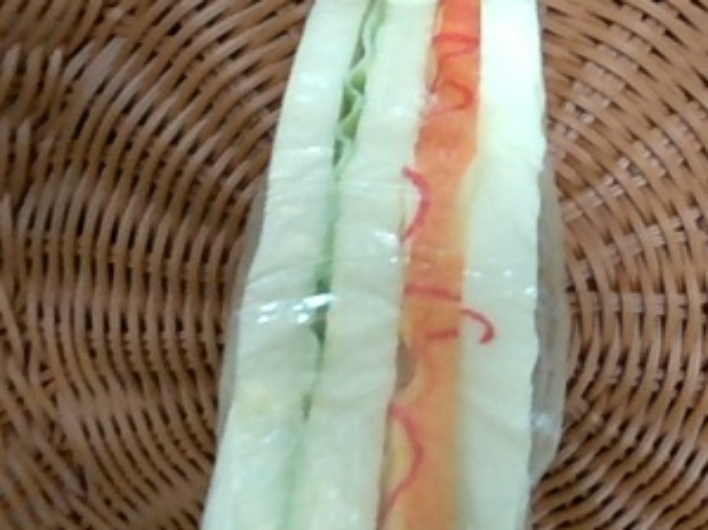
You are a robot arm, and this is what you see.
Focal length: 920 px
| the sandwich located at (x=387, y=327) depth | 6 inches |
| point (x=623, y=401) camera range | 9 inches |
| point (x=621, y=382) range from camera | 9 inches |
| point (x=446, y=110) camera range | 7 inches |
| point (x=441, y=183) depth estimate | 6 inches |
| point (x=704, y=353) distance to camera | 9 inches |
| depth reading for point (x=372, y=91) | 7 inches |
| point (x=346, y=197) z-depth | 6 inches |
